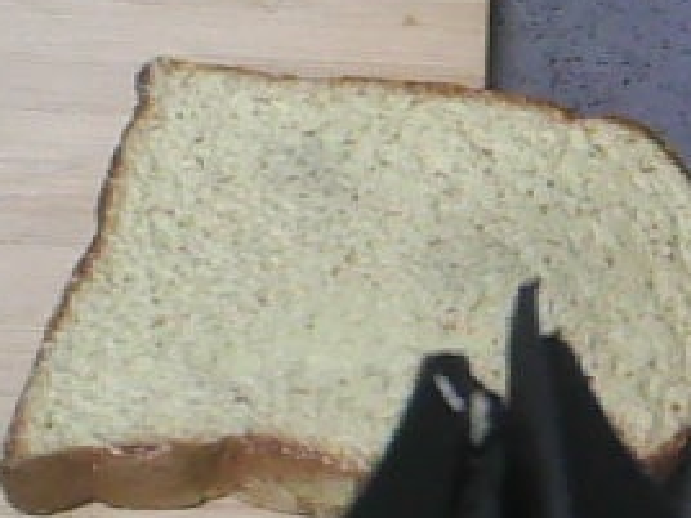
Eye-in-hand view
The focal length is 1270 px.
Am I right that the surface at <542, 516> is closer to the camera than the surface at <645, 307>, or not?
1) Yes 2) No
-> 1
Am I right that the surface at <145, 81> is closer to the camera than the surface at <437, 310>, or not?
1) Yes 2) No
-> 2
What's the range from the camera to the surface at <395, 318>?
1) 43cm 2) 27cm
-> 2
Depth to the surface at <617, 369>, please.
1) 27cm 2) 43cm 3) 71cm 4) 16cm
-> 1
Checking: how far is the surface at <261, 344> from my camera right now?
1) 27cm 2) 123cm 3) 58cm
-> 1
